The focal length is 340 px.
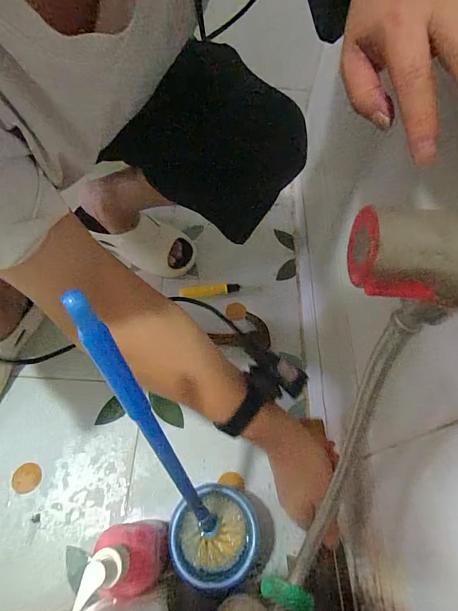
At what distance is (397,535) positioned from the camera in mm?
296

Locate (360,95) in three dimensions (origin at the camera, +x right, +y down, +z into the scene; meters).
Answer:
(0.094, -0.150, 0.246)

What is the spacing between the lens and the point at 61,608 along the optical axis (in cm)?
42.5

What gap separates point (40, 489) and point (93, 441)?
0.09m

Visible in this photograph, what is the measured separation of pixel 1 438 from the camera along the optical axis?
0.53m

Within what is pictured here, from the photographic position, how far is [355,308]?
419 millimetres

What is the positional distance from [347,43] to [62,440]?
59.5 cm

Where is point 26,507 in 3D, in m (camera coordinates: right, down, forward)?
(-0.284, 0.284, 0.484)

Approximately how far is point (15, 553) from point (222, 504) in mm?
292

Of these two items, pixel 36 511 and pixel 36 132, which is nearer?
pixel 36 132

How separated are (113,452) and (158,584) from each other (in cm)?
19.7

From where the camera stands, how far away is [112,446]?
53.0 centimetres

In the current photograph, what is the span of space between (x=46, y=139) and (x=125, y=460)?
0.46 metres

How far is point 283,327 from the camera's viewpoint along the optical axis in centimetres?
66.7

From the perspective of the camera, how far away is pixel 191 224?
2.353 ft

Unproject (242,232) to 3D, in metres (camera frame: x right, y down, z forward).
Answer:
(0.020, -0.110, 0.519)

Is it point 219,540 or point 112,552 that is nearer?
point 112,552

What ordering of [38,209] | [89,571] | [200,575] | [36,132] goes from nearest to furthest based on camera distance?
1. [36,132]
2. [38,209]
3. [89,571]
4. [200,575]

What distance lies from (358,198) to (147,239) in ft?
1.36

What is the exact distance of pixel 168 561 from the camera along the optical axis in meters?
0.39

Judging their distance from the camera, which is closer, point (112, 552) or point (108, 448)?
point (112, 552)

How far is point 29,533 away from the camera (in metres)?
0.47

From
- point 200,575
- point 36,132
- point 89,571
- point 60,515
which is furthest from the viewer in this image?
point 60,515
